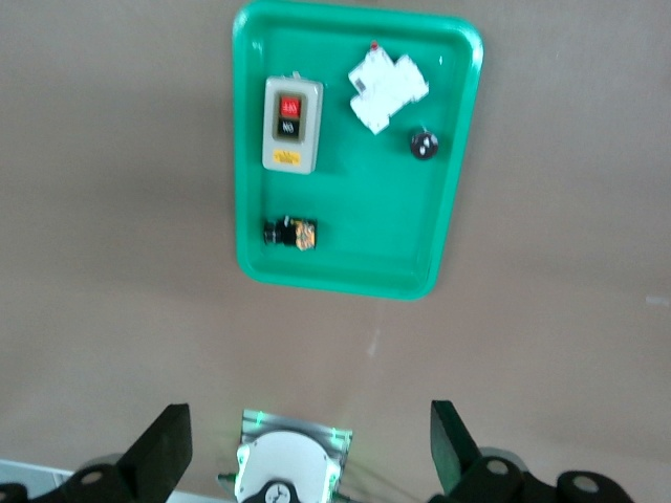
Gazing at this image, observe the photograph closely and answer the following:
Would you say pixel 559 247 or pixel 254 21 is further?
pixel 559 247

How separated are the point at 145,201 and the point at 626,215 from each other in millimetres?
620

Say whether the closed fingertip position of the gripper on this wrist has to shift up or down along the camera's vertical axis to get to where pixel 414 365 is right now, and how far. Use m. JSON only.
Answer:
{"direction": "down", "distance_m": 0.106}

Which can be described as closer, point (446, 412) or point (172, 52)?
point (446, 412)

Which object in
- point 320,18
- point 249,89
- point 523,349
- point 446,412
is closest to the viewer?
point 446,412

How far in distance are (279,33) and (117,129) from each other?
0.786 ft

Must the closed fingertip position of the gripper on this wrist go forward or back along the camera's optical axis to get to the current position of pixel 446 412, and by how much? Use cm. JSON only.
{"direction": "back", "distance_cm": 2.8}

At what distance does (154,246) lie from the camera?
57.8 cm

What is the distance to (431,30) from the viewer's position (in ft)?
1.359

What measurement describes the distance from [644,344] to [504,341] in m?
0.192

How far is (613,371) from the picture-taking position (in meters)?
0.594

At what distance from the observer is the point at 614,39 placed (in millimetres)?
419

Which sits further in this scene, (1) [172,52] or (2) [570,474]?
(1) [172,52]

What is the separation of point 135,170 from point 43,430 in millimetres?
595

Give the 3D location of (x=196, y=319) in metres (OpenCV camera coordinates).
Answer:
(-0.220, 0.097, 0.626)

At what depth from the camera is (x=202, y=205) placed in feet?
1.783

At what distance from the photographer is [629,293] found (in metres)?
0.539

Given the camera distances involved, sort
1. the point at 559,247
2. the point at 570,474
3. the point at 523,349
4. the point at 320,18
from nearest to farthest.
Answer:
the point at 570,474 → the point at 320,18 → the point at 559,247 → the point at 523,349

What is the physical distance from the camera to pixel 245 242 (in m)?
0.526

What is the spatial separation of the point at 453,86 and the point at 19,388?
2.871 ft

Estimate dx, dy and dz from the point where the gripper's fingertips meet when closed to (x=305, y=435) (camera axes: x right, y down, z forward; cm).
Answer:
(-4.8, 25.4, 54.8)

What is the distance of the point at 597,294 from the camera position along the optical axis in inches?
21.43

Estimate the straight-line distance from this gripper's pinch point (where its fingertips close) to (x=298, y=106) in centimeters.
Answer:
34.6

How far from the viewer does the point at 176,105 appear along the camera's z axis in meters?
0.490

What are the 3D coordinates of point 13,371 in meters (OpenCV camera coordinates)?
(-0.578, 0.205, 0.715)

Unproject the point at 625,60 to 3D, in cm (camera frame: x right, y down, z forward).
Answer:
(30.2, -20.7, 42.5)

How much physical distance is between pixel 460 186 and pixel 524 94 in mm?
120
